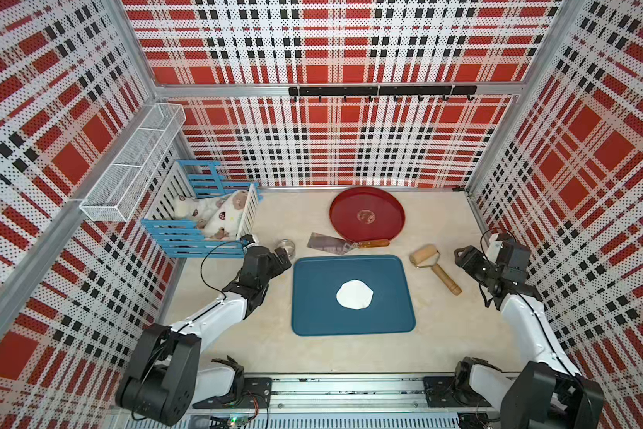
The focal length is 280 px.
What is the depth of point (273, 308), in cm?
90.3
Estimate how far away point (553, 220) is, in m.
0.830
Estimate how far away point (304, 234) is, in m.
1.086
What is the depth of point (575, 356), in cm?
76.6
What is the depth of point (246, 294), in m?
0.642
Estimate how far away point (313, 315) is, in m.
0.879
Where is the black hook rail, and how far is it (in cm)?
(444, 91), 90.5 cm
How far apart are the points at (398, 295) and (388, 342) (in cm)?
14.9
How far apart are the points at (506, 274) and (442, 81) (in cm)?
63.3
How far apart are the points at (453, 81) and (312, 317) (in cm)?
87.9
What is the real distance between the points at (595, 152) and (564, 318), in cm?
46.0
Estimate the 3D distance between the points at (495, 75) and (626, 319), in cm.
73.7
